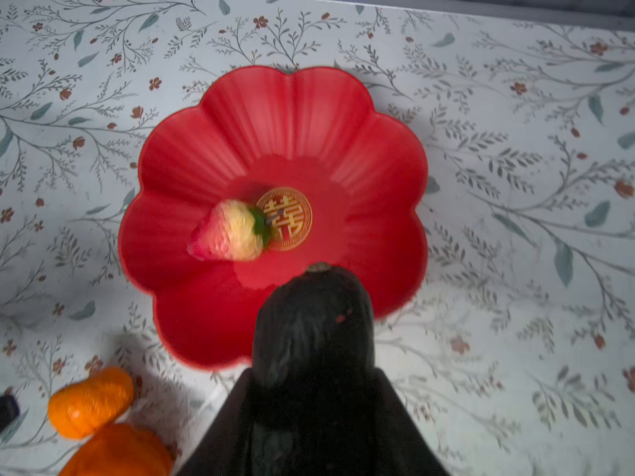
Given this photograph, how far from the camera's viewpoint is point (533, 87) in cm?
27.2

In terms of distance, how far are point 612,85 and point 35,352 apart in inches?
24.11

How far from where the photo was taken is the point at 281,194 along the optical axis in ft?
0.874

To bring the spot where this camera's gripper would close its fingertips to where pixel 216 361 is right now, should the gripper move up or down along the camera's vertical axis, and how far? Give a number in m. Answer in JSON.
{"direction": "down", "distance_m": 0.035}

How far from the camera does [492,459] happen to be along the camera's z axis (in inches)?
8.13

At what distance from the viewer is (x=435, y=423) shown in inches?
8.46

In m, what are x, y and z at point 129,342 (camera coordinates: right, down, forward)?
(-0.175, 0.091, 0.250)

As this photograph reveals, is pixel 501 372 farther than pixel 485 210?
No

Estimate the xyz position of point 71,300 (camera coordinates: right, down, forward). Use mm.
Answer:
(-244, 58, 263)

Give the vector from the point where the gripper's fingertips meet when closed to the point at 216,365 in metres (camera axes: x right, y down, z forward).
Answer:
(-0.069, 0.036, 0.095)

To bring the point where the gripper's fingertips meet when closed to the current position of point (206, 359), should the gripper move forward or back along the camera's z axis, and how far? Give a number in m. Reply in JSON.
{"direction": "forward", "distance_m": 0.099}

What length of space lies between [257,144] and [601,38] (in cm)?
37.2

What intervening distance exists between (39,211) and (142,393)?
22.3cm

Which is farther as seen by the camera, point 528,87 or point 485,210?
point 528,87

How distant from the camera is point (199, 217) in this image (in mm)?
256

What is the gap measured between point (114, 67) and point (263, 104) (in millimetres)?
223

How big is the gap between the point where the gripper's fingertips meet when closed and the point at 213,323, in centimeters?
15.0

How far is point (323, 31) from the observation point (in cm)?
31.0

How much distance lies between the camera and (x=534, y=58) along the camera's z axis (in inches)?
10.97

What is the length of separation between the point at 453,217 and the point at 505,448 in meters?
0.173

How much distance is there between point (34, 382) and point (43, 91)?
320 millimetres

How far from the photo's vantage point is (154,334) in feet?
0.817

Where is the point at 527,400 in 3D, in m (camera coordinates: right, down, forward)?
(0.164, 0.118, 0.213)

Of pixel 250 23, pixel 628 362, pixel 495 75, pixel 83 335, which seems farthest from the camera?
pixel 250 23

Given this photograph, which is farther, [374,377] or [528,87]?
[528,87]

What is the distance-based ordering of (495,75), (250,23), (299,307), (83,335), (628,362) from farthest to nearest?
(250,23), (495,75), (83,335), (628,362), (299,307)

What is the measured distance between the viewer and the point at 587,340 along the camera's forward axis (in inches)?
8.60
